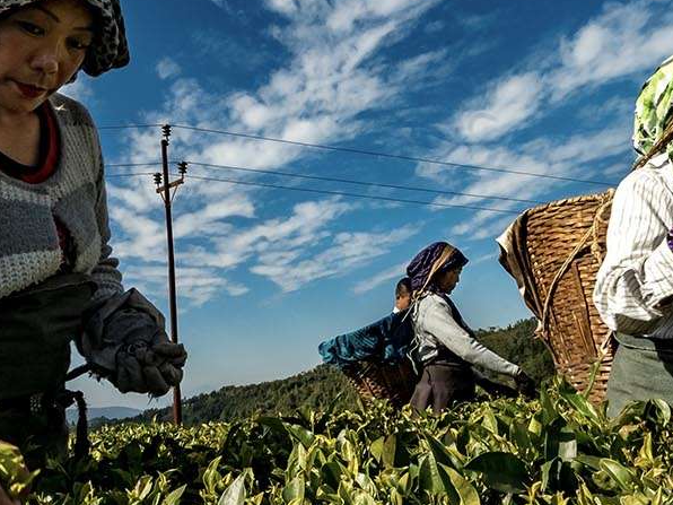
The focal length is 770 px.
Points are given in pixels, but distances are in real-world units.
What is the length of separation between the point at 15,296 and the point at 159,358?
39 centimetres

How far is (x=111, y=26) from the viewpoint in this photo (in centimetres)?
190

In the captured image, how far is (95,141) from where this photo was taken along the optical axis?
7.28ft

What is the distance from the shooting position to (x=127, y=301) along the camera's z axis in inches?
82.5

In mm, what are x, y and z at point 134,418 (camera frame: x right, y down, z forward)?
(-3995, 3273, 14891)

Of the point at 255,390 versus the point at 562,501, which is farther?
the point at 255,390

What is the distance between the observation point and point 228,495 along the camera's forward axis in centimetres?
111

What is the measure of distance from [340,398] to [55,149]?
1.62m

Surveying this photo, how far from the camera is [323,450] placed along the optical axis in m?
1.65

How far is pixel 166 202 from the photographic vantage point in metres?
21.1

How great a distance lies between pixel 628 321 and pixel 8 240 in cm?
198

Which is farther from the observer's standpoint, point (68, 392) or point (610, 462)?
point (68, 392)

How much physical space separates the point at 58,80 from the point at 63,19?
0.15 m

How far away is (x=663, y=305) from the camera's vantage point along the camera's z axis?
8.21 feet

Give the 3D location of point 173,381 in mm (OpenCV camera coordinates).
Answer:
(-427, 334, 1966)

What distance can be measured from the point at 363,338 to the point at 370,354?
177mm

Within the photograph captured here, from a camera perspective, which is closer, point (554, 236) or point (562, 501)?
point (562, 501)

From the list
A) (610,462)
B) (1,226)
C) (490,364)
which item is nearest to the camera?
(610,462)

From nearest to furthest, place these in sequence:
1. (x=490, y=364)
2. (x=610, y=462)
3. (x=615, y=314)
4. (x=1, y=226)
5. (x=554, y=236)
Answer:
(x=610, y=462)
(x=1, y=226)
(x=615, y=314)
(x=554, y=236)
(x=490, y=364)

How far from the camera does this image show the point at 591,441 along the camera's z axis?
5.04 feet

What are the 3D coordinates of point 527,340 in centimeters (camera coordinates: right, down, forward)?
(789, 368, 3231)

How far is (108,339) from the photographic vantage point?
1.98 metres

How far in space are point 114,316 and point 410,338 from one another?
19.1 feet
